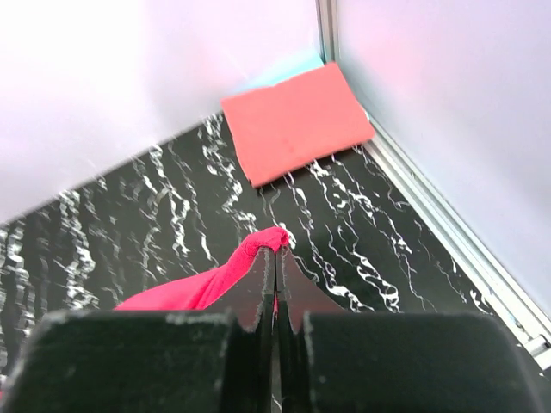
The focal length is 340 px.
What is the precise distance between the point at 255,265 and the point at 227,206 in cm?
53.0

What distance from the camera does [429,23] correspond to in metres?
0.426

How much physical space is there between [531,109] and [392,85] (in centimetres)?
25.8

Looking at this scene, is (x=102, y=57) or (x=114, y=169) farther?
(x=114, y=169)

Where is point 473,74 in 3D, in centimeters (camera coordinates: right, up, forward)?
(23.3, 16.3, 39.9)

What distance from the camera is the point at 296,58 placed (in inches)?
28.75

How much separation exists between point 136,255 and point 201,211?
147 millimetres

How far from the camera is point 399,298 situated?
1.656ft

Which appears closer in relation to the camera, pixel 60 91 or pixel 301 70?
pixel 60 91

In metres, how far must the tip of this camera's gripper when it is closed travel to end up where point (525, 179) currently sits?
0.395

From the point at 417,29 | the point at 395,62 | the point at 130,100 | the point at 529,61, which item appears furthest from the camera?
the point at 130,100

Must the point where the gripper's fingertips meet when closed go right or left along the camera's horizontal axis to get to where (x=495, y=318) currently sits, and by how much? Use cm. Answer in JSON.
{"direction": "right", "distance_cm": 2.3}

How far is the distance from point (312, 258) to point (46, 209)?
597mm

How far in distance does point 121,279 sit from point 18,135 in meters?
0.317

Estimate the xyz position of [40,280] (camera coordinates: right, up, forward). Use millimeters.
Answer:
(-464, -138, 649)

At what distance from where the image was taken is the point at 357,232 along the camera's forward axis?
564 mm

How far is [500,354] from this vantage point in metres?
0.031

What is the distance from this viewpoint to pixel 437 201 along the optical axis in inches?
22.70

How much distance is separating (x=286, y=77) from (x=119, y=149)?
39.5 cm

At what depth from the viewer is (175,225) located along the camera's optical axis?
2.114ft

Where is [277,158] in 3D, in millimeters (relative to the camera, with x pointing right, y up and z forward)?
(-2, 95, 622)

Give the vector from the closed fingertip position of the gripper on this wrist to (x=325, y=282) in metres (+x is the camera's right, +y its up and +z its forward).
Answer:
(0.075, -0.096, 0.389)

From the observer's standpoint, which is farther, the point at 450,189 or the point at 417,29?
the point at 450,189

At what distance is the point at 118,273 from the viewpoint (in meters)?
0.623

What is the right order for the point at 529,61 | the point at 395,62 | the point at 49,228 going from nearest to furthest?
the point at 529,61 < the point at 395,62 < the point at 49,228

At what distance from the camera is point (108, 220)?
682 mm

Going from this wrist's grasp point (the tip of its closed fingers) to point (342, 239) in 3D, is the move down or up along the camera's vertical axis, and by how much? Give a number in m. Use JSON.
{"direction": "down", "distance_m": 0.030}
